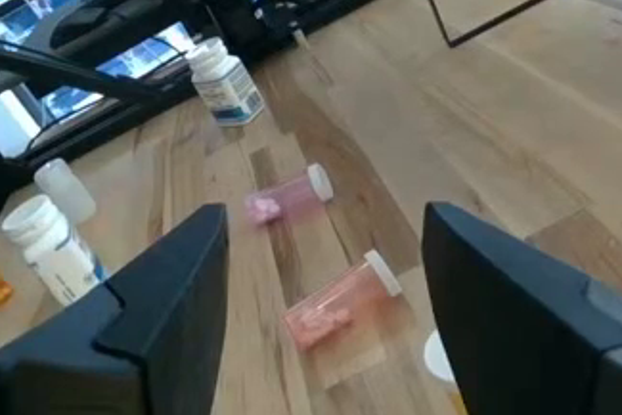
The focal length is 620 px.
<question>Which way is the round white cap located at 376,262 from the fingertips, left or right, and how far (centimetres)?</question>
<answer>Right 4.2 centimetres</answer>
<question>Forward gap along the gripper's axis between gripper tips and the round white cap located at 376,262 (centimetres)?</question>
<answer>19.2 centimetres</answer>
